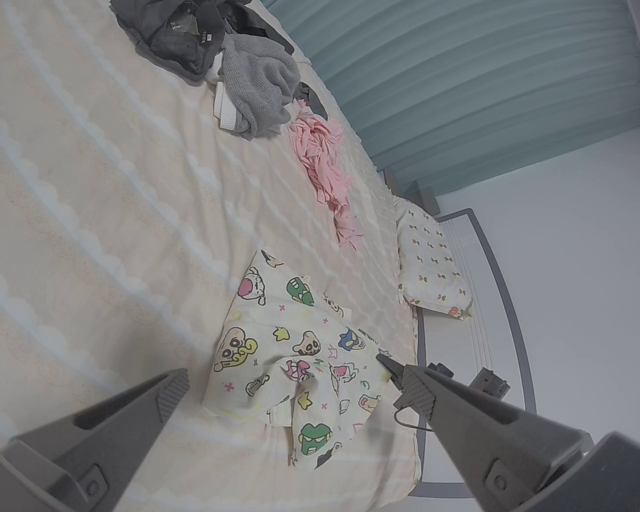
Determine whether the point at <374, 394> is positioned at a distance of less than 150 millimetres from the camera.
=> no
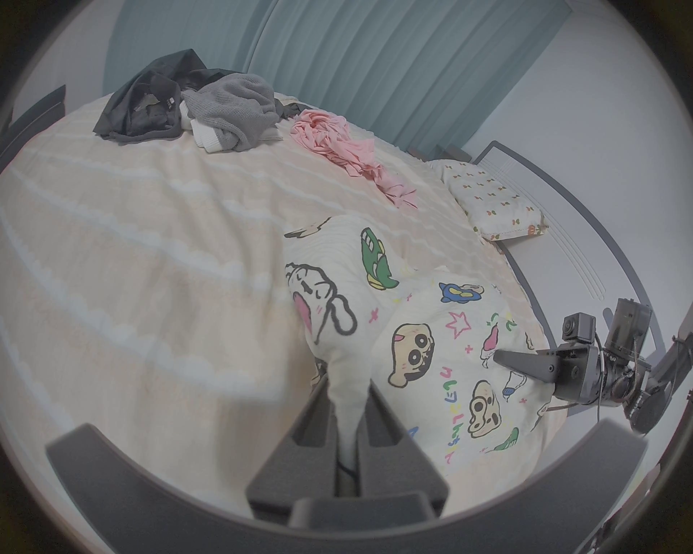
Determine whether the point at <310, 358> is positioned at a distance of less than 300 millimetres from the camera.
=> yes
